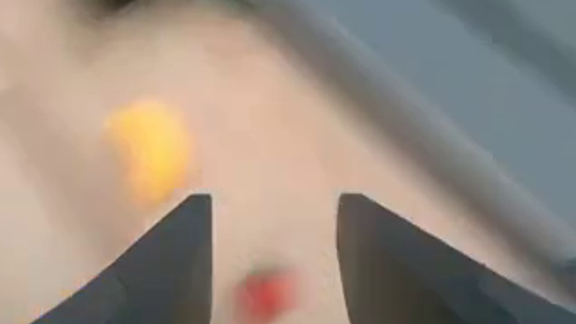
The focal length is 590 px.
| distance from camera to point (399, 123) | 22.6 inches |
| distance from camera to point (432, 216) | 21.8 inches |
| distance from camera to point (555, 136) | 65.3 inches |
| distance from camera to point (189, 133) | 21.7 inches |
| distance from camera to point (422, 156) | 22.5 inches |
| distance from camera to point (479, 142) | 63.6 inches |
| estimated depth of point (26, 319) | 18.2 inches |
